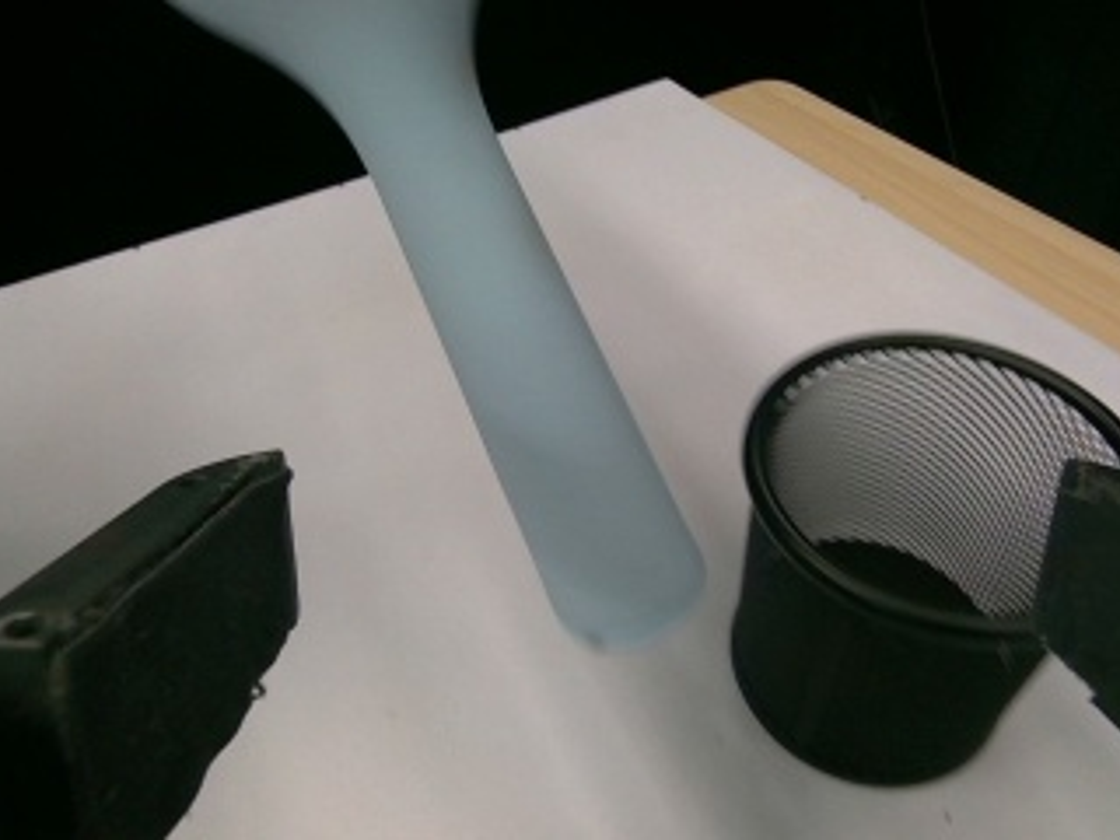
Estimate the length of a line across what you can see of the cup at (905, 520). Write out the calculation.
Real span: about 12.6 cm
Edge pixels: (779, 741), (1004, 350)
Span in pixels = sqrt((1004 - 779)^2 + (741 - 350)^2) = 451 px
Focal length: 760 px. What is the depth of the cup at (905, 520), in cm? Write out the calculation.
Distance from the camera = focal length * real span / span in pixels = 760 * 12.6 / 451 = 21.2 cm
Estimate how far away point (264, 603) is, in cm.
8.1
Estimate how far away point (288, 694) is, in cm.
25.1
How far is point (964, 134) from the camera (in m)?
1.265
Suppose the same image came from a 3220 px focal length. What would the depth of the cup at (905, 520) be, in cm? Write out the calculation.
Distance from the camera = focal length * real span / span in pixels = 3220 * 12.6 / 451 = 90.0 cm
